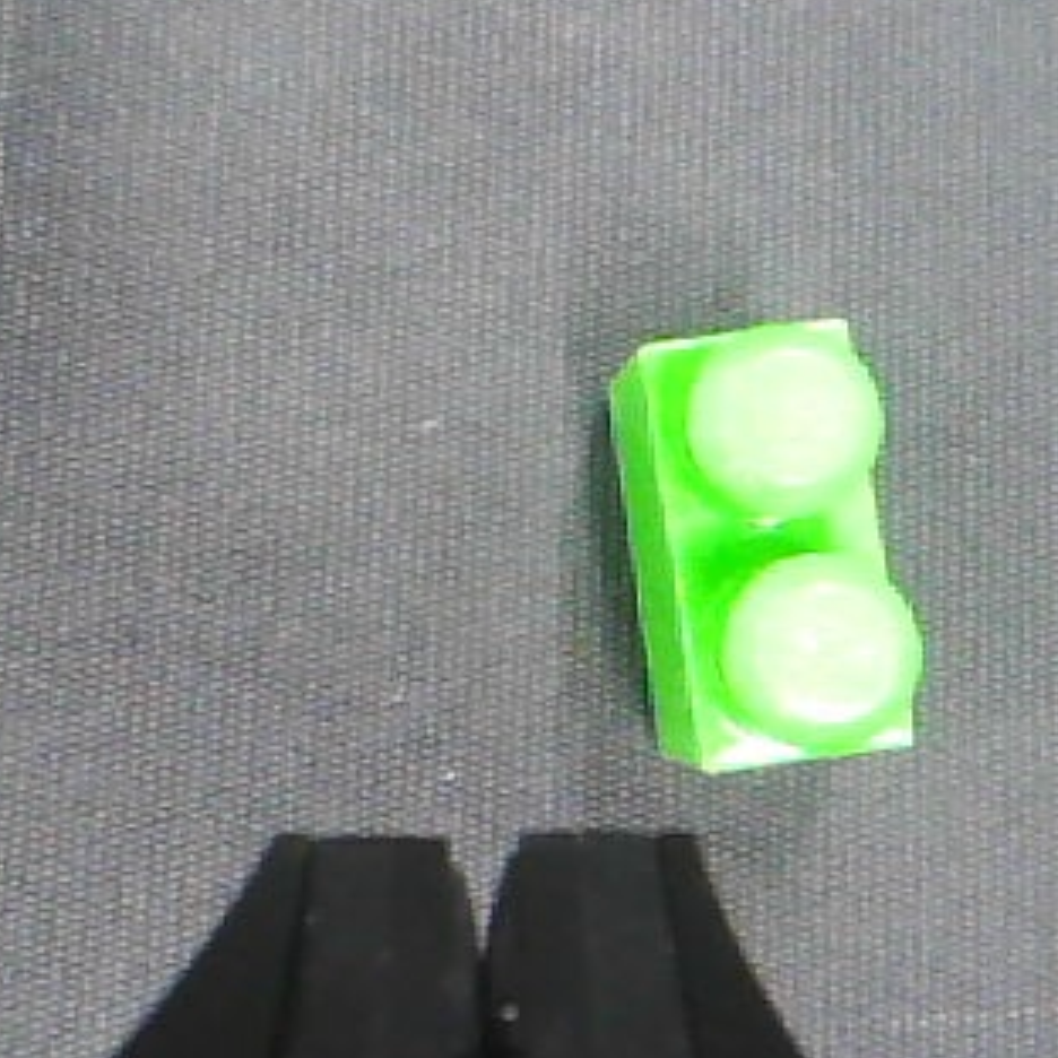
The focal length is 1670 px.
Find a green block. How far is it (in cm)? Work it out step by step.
Position in the image: (781, 639)
Edge pixels: (736, 333), (799, 756)
Size in the image = √((799 - 736)² + (756 - 333)²) = 428 px
Actual size ≈ 5.8 cm
Depth = focal length · actual size / size in the image = 1670 · 5.8 / 428 = 22.6 cm
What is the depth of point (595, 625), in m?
0.27
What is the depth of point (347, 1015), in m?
0.09
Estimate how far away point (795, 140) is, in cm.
28.3
